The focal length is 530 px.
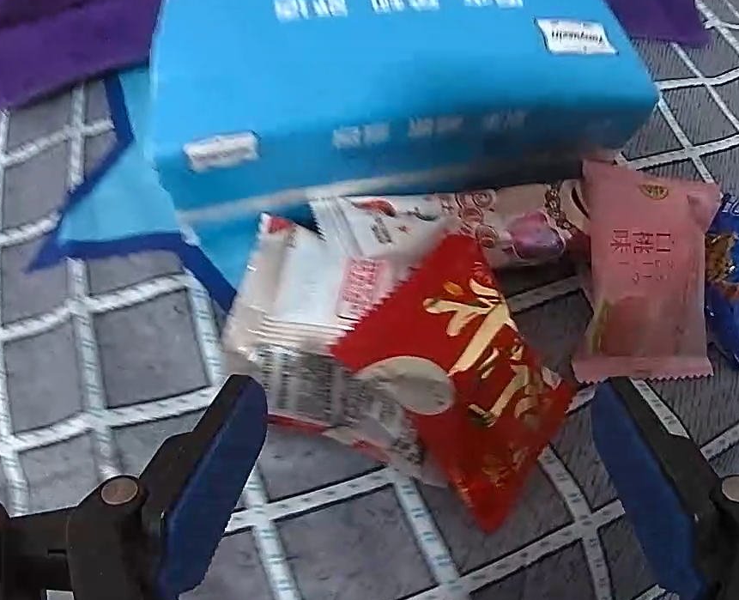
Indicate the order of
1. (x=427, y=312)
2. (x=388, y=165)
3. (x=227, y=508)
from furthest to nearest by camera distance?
(x=388, y=165) → (x=427, y=312) → (x=227, y=508)

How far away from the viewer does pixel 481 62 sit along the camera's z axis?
13.4 centimetres

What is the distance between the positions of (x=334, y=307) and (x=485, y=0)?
10.4cm

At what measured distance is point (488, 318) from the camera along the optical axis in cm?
12.6

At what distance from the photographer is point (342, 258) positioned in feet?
0.47

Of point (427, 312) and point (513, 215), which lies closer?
point (427, 312)

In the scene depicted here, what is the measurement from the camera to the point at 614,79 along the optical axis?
13.8cm

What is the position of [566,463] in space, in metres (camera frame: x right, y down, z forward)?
(0.057, 0.050, 0.145)

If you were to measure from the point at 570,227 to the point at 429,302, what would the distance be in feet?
0.20

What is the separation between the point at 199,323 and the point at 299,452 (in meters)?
0.05

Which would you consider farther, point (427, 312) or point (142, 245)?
point (142, 245)

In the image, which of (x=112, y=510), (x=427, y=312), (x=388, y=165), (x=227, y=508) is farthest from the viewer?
(x=388, y=165)

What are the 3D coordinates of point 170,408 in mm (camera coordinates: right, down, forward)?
(-61, 34, 151)

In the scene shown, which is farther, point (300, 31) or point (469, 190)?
point (469, 190)

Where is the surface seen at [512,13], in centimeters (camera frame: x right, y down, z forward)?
(4.3, -8.8, 14.0)

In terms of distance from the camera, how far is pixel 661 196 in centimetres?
14.6

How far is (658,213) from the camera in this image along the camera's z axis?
0.15 metres

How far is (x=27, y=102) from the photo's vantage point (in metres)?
0.19

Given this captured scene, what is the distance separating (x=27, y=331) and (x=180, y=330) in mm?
60

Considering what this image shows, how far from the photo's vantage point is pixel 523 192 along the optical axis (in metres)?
0.16

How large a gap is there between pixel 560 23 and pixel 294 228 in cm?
10.5

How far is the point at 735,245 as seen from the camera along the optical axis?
0.17m

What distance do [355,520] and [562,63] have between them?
14.5 cm
